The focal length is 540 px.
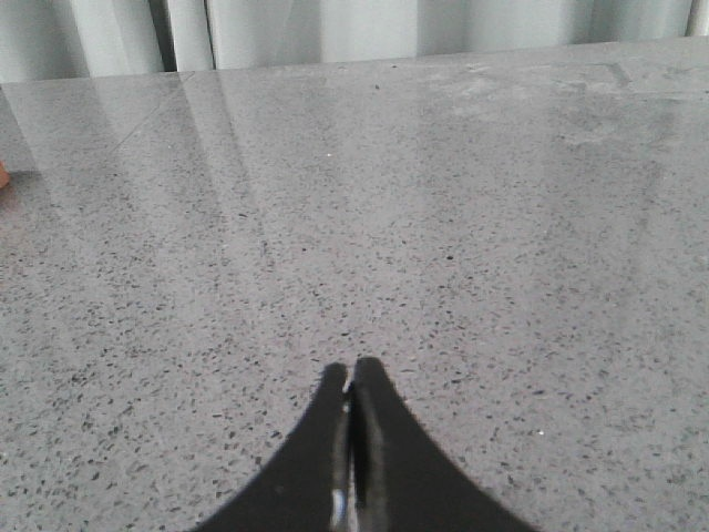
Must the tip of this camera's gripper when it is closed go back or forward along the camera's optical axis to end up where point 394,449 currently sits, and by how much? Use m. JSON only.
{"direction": "back", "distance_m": 0.038}

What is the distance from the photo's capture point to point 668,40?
1.934ft

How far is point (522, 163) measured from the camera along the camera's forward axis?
354 mm

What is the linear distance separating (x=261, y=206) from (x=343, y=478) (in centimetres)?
26.6

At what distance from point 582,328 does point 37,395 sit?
8.37 inches

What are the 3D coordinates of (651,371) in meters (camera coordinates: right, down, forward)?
(0.108, 0.042, 0.197)

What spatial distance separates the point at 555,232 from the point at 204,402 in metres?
0.189

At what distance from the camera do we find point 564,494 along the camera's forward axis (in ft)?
0.524

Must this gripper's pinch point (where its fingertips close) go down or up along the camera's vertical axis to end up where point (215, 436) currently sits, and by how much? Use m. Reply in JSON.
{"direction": "down", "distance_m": 0.030}

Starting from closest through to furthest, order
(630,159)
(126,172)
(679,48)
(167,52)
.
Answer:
(630,159)
(126,172)
(679,48)
(167,52)

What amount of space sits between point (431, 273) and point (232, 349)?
98 millimetres

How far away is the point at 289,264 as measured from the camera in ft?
0.897

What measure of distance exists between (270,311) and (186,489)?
0.087m

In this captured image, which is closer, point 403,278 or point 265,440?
point 265,440

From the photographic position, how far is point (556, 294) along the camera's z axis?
238mm

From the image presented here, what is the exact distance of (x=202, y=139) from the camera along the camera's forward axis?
436 mm

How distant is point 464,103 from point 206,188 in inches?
9.25

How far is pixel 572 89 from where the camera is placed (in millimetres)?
475

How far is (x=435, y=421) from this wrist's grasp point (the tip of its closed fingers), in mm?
77

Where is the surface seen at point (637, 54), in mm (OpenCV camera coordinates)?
(288, -199, 552)

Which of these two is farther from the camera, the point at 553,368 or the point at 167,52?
the point at 167,52

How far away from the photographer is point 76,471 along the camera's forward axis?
179mm

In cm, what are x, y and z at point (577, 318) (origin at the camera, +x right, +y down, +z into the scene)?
(9.2, 2.7, 22.3)

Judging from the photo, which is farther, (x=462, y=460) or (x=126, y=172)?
(x=126, y=172)

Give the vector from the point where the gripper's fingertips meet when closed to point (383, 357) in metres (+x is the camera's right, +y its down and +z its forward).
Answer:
(0.010, 0.009, 0.096)

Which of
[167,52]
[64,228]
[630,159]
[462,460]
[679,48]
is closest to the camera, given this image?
[462,460]

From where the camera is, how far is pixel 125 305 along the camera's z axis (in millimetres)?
254
